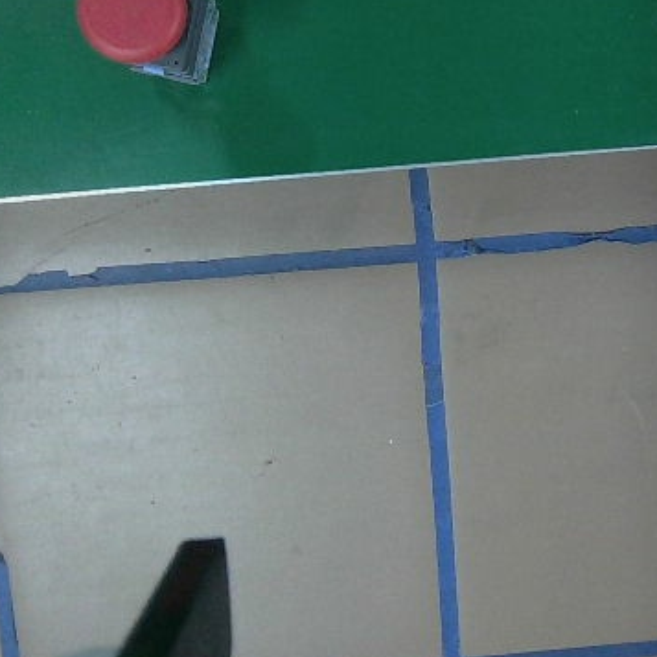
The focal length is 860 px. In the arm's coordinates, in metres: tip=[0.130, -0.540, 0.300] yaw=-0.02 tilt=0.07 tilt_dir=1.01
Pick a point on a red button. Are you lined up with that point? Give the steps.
Red button: pixel (131, 2)
Where the gripper would land: (422, 323)
Gap right in the picture: about -0.107 m
Gap up in the picture: about 0.140 m
Picture right, in the arm's axes = (cos(yaw), sin(yaw)) = (cos(-0.02), sin(-0.02)) = (1.000, -0.020)
Picture up, in the arm's axes = (-sin(yaw), cos(yaw)) = (0.020, 1.000)
Move = gap right * picture right + gap up * picture up = -0.107 * (1.000, -0.020) + 0.140 * (0.020, 1.000) = (-0.104, 0.142) m
Target = tip + move = (0.130, -0.540) + (-0.104, 0.142) = (0.026, -0.398) m
Distance to move = sqrt((-0.104)^2 + 0.142^2) = 0.176 m
Lined up (within 0.02 m)? 0.176 >= 0.02, so no
